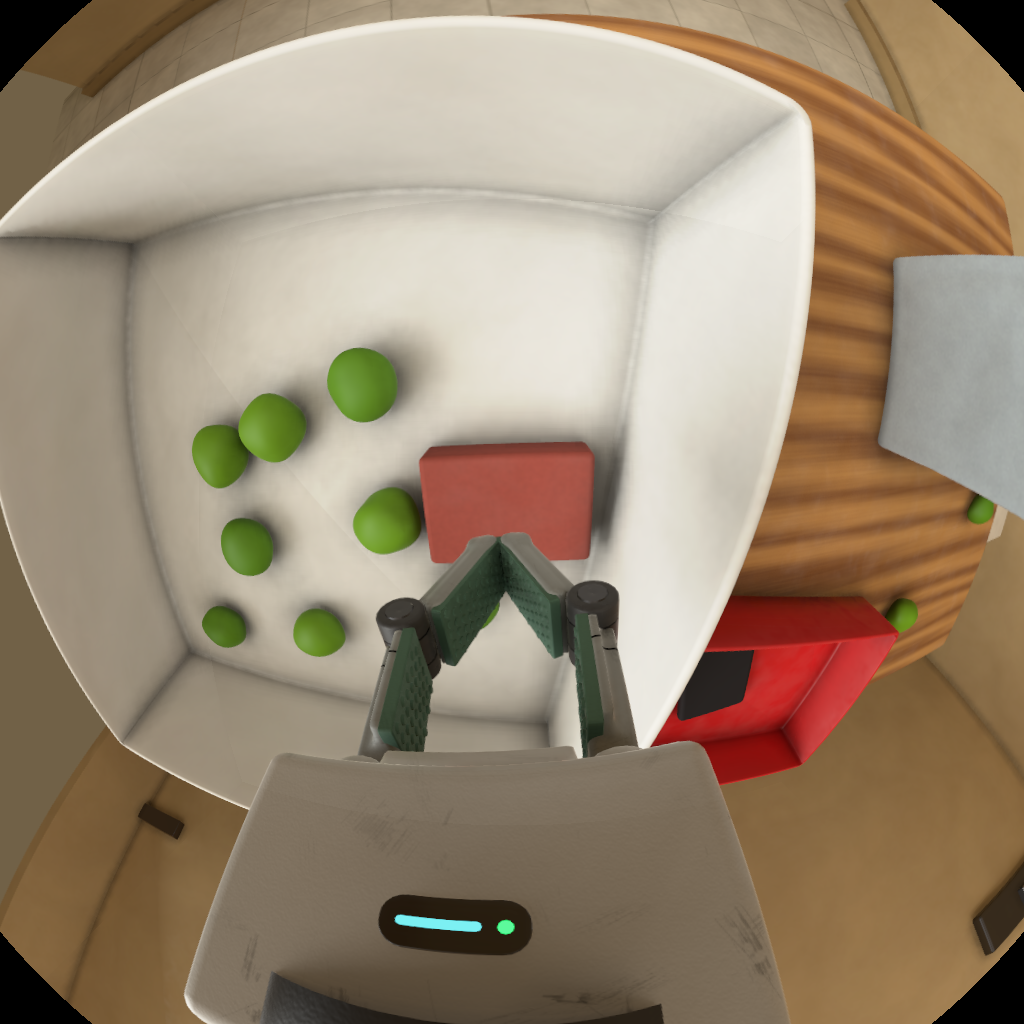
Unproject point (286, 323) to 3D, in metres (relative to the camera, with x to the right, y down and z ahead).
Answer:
(-0.191, -0.160, 0.275)

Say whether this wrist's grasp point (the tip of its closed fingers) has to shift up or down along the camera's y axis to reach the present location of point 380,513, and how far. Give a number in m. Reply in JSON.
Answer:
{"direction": "up", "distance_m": 0.022}

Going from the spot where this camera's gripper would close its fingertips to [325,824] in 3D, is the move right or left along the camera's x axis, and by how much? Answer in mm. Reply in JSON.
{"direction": "left", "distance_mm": 24}

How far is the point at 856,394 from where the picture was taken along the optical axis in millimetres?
297

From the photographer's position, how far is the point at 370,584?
0.374m

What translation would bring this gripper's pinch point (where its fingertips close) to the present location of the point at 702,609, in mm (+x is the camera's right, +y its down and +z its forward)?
(88, 20, 3)

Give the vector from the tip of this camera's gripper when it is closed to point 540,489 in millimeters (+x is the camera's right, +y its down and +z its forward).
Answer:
(25, -40, 135)

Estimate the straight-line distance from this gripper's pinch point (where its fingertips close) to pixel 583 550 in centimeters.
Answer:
16.7

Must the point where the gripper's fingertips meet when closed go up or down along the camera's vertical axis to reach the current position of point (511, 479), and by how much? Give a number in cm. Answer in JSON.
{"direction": "up", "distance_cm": 4.7}

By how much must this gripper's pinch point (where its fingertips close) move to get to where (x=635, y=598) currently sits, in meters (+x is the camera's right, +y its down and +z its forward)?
(0.083, 0.032, 0.087)

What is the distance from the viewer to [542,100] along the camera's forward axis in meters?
0.112

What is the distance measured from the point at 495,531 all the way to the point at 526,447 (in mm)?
68

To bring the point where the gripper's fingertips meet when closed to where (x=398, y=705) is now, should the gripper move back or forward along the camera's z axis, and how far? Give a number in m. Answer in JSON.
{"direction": "back", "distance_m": 0.073}

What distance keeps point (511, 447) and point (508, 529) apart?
0.205 feet

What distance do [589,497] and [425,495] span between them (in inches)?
4.84

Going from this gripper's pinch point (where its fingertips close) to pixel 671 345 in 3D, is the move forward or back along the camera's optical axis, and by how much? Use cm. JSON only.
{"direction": "forward", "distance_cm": 6.2}

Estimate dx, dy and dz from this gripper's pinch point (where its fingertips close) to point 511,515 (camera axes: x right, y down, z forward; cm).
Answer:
(0.4, -2.1, 14.4)

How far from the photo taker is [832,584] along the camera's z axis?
0.390 meters

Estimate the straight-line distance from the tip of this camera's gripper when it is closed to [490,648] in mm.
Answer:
277

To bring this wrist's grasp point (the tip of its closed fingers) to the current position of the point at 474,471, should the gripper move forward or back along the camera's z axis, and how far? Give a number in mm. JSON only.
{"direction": "forward", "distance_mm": 130}
